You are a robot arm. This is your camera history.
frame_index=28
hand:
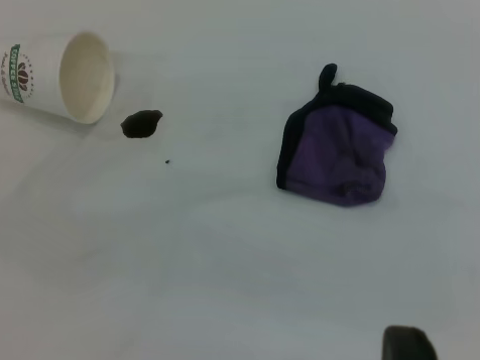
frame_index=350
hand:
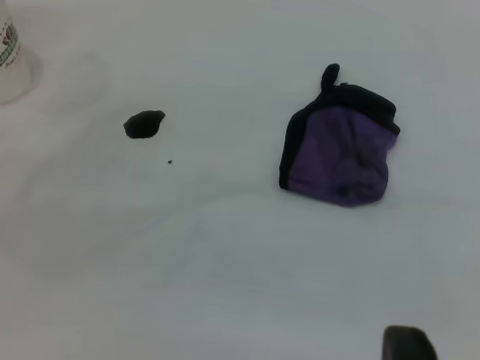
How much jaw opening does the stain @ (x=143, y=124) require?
About 3.7 cm across.
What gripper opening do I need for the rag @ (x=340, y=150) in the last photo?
roughly 10.1 cm
